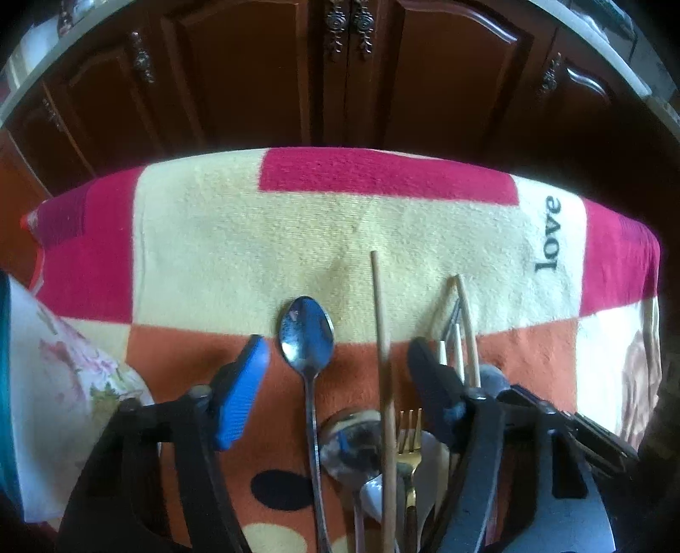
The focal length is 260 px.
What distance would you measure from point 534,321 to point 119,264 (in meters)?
0.297

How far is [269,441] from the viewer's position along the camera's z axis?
0.120 metres

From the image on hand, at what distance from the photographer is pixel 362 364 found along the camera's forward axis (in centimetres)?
14.0

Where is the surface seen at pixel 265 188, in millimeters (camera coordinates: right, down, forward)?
(-39, -50, 135)

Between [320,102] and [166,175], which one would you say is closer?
[166,175]

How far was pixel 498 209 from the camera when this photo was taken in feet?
0.447

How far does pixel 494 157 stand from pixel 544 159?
0.164 m

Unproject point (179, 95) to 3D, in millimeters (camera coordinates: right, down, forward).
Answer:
(-335, -395, 384)

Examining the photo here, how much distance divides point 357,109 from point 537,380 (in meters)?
0.539

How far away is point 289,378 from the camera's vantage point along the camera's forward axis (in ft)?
0.445

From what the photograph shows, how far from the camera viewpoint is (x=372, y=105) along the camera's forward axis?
1.460ft

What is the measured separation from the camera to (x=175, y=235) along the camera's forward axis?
0.138m

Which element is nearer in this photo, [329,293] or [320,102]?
[329,293]

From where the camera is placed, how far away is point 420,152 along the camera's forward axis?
0.545m

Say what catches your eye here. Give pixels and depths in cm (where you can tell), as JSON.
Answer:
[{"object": "white floral cup", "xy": [64, 383]}, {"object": "single wooden stick", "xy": [379, 332]}, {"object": "long steel spoon", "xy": [307, 336], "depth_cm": 14.1}, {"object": "chopsticks", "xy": [463, 323], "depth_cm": 14.2}, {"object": "patchwork cloth", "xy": [238, 238], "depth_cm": 14.0}]

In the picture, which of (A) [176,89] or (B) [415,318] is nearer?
(B) [415,318]

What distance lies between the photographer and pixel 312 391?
132mm

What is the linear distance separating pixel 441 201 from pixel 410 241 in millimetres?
30
